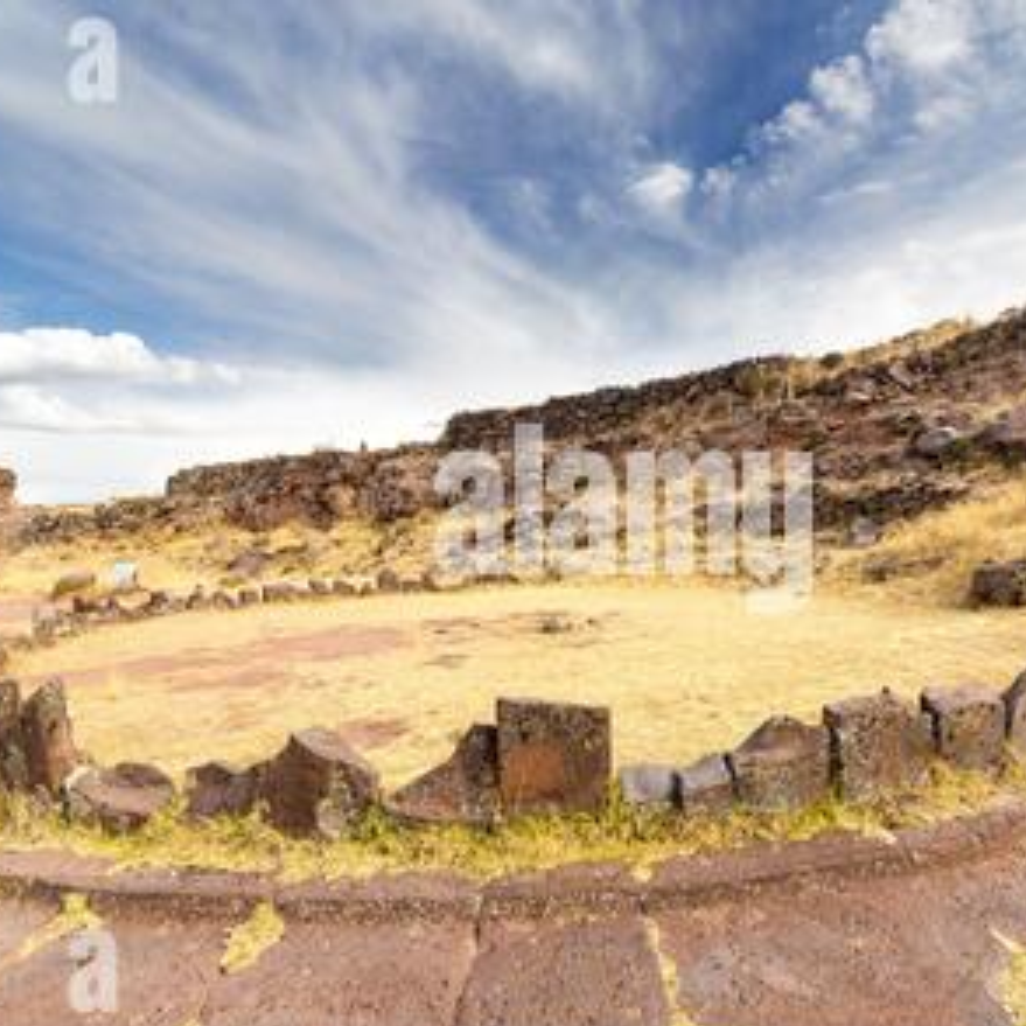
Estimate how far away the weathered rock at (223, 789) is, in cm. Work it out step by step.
Opposite edges: (184, 787), (260, 787)
Actual size ≈ 30.4 cm
Apparent size = 260 - 184 = 76 px
Focal length ≈ 860 px
Distance = focal length × actual size / apparent size = 860 × 30.4 / 76 = 344.0 cm
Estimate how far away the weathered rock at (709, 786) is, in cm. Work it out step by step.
Opposite edges: (712, 753), (712, 812)
Actual size ≈ 22.4 cm
Apparent size = 812 - 753 = 59 px
Distance = focal length × actual size / apparent size = 860 × 22.4 / 59 = 326.5 cm
